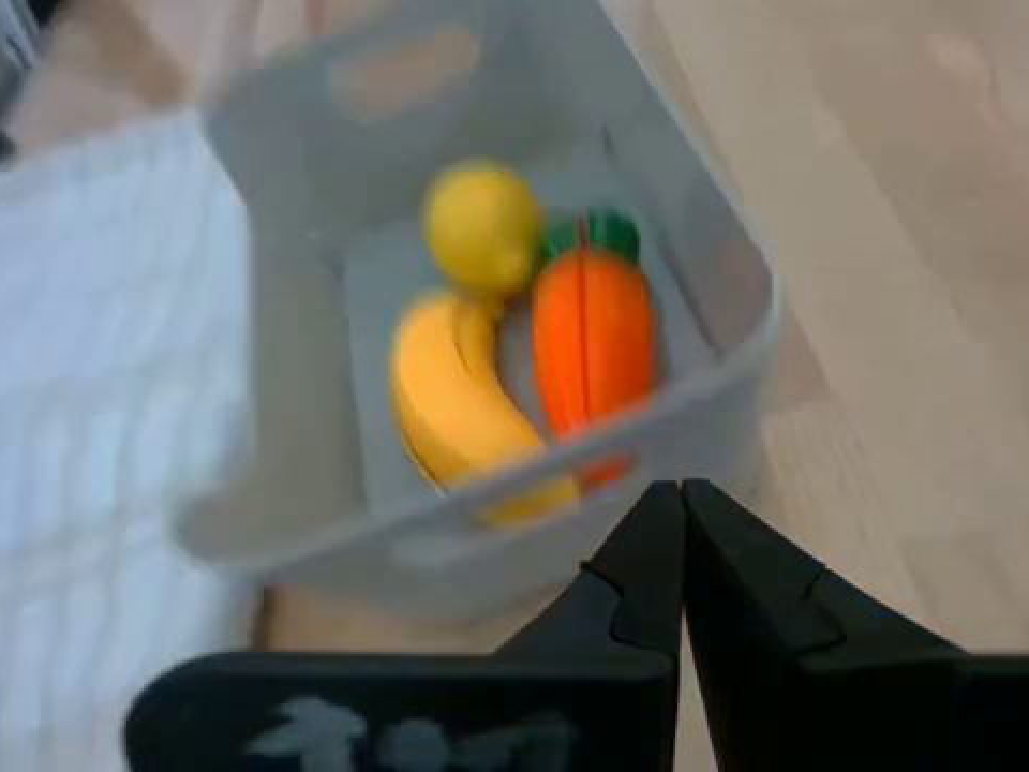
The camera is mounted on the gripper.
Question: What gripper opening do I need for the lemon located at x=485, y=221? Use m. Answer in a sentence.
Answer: Width-wise, the lemon located at x=485, y=221 comes in at 0.037 m.

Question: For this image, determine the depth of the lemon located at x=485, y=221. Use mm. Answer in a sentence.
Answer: The camera sees the lemon located at x=485, y=221 at a depth of 218 mm.

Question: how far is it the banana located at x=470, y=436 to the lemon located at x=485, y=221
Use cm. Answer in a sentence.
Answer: The real-world distance between the banana located at x=470, y=436 and the lemon located at x=485, y=221 is approximately 7.4 cm.

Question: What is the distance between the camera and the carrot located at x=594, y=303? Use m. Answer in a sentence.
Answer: The depth of the carrot located at x=594, y=303 is 0.194 m.

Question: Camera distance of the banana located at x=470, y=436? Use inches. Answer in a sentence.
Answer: In this image, the depth of the banana located at x=470, y=436 is roughly 7.2 in.

